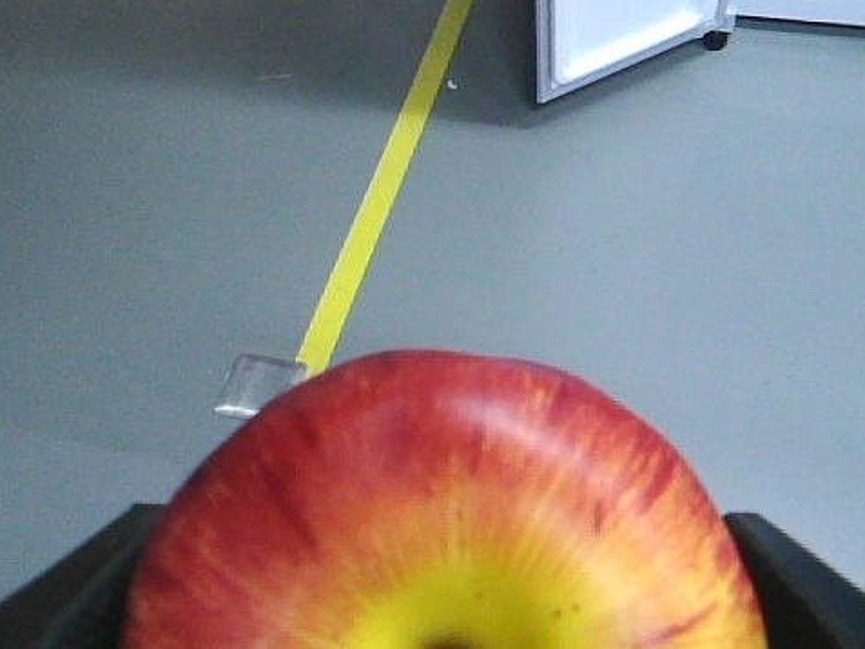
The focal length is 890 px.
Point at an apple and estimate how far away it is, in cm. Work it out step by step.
Location: (447, 588)
Endpoints: (133, 582), (749, 582)
Apparent size = 749 - 133 = 616 px
Real size: about 7.1 cm
Distance = focal length * real size / apparent size = 890 * 7.1 / 616 = 10.3 cm
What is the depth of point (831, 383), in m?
1.279
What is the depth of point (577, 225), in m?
1.482
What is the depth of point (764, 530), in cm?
12.0
